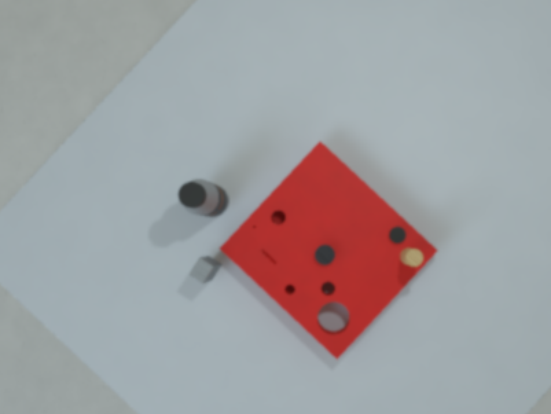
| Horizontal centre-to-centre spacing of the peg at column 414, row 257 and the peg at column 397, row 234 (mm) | 30 |
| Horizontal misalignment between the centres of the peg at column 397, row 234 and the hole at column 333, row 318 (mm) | 133 |
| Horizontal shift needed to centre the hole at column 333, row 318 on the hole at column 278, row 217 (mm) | 146 |
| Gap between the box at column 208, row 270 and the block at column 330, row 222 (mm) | 17 |
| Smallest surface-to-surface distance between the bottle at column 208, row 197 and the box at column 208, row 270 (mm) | 51 |
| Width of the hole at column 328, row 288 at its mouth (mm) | 18 |
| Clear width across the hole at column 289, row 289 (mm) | 13 |
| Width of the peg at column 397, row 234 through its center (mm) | 22 |
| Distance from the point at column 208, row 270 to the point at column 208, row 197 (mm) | 101 |
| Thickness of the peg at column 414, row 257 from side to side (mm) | 20 |
